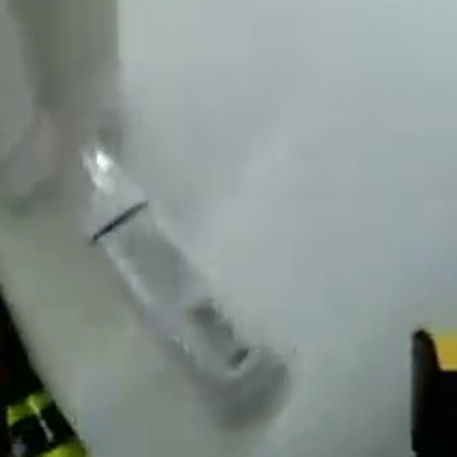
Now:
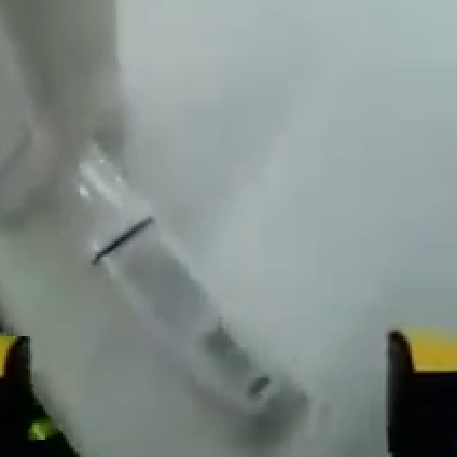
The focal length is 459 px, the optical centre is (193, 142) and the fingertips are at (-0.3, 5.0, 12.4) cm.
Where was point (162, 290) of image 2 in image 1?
[155, 271]
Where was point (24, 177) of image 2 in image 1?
[31, 168]
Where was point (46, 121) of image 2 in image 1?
[52, 119]
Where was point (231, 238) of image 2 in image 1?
[222, 227]
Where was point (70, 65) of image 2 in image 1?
[74, 65]
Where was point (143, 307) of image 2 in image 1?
[136, 286]
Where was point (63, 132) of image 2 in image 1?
[67, 129]
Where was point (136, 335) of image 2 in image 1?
[129, 312]
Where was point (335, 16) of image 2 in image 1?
[322, 29]
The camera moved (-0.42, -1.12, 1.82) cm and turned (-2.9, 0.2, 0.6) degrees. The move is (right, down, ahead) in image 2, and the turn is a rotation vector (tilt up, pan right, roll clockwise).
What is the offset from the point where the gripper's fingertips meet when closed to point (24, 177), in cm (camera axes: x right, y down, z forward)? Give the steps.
In image 1: (31, 168)
Lens distortion: small
Without the rotation = (31, 168) rotated by (2.9, -0.2, -0.6) degrees = (30, 146)
Parallax in y = 146 - 177 = -31 px
Pixels from centre = 146 - 142 = 4 px
Depth = (focal length * move down - pixels from centre * move ahead) / parallax = (459 * (-1.12) - 4 * 1.82) / (-31) = (-514.08 - 7.28) / (-31) = -521.36 / (-31) = 16.8 cm
Right of the camera ~ -6.5 cm
Down from the camera ~ 1.4 cm
From the fingertips = (right, down, depth) - fingertips = (-6.5, 1.4, 16.8) - (-0.3, 5.0, 12.4) = (-6.2, -3.6, 4.4) cm
Would closing now pinch that exact spot? no
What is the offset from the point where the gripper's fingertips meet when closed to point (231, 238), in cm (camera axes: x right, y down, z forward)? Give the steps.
In image 1: (222, 227)
Lens distortion: small
Without the rotation = (222, 227) rotated by (2.9, -0.2, -0.6) degrees = (221, 203)
Parallax in y = 203 - 238 = -35 px
Pixels from centre = 203 - 142 = 61 px
Depth = (focal length * move down - pixels from centre * move ahead) / parallax = (459 * (-1.12) - 61 * 1.82) / (-35) = (-514.08 - 111.02) / (-35) = -625.1 / (-35) = 17.9 cm
Right of the camera = (x - centre x) * depth / focal length = (231 - 193) * 17.9 / 459 = 1.5 cm
Down from the camera = (y - centre y) * depth / focal length = (238 - 142) * 17.9 / 459 = 3.7 cm
From the fingertips = (right, down, depth) - fingertips = (1.5, 3.7, 17.9) - (-0.3, 5.0, 12.4) = (1.8, -1.3, 5.5) cm
Would closing now pinch that exact spot? no
